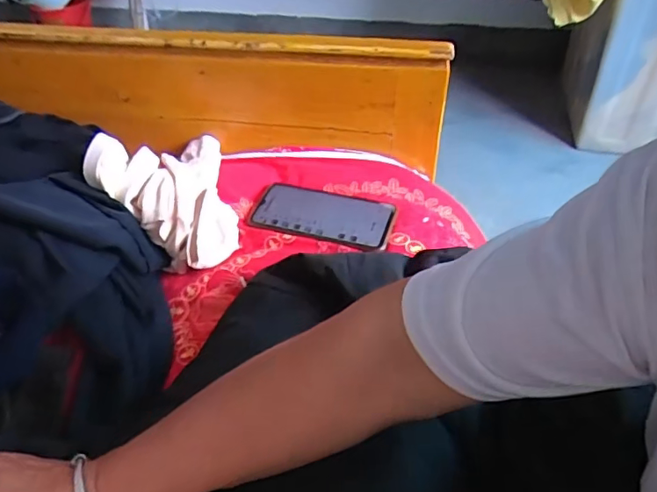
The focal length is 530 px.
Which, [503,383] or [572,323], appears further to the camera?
[503,383]

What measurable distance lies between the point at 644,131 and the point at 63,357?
1.59 m

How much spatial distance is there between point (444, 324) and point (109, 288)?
1.136 ft

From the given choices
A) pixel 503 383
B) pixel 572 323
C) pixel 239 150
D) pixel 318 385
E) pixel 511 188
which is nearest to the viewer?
pixel 572 323

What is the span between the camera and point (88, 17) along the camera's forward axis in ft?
6.89

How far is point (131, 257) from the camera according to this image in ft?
1.80

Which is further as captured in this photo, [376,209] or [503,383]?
[376,209]

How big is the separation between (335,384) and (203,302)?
0.25 meters

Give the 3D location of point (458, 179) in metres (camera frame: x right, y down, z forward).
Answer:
(0.374, -0.194, 1.529)

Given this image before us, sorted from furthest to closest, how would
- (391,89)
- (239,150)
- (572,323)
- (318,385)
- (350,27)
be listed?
(350,27) > (239,150) > (391,89) > (318,385) > (572,323)

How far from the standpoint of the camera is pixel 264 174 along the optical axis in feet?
2.21

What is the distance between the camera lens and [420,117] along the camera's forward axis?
0.63 m

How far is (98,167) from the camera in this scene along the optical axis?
571mm

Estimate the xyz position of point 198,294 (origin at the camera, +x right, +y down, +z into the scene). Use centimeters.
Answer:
(-13.7, 5.0, 56.2)

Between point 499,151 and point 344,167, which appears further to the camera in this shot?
point 499,151

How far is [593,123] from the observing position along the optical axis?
157.0cm

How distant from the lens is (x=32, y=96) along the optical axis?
0.68m

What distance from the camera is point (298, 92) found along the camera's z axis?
62.6 centimetres

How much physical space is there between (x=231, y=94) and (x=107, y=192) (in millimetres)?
190

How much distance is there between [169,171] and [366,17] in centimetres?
170.9

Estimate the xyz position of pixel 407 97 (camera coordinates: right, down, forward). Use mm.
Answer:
(92, -173, 612)

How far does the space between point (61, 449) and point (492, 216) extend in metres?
1.25

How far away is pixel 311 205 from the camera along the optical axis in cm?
61.9
